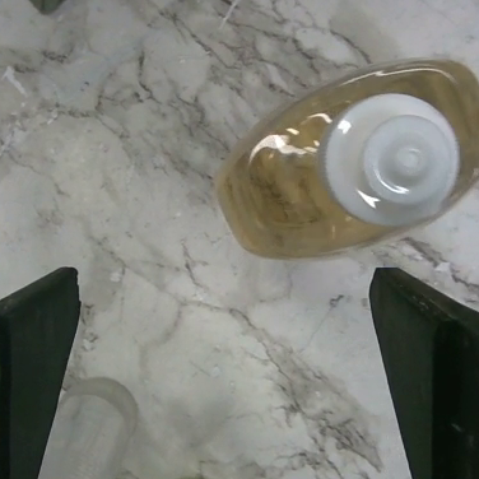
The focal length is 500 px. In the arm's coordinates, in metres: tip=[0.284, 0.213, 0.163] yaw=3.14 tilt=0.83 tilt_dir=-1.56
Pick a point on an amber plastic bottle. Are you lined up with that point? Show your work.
Amber plastic bottle: at (368, 157)
Spot straight below the gripper: (236, 232)
Offset right in the picture ≈ 0.033 m
Offset up in the picture ≈ 0.032 m
Picture right, in the arm's axes = (cos(yaw), sin(yaw)) = (cos(3.14), sin(3.14)) = (-1.000, 0.002)
Picture up, in the arm's axes = (-sin(yaw), cos(yaw)) = (-0.002, -1.000)
Move = offset right × picture right + offset up × picture up = 0.033 × (-1.000, 0.002) + 0.032 × (-0.002, -1.000) = (-0.033, -0.032) m
Target = tip + move = (0.284, 0.213) + (-0.033, -0.032) = (0.251, 0.181) m
Distance to move = √((-0.033)² + (-0.032)²) = 0.046 m
Lined up (within 0.02 m)? 0.046 ≥ 0.02, so no
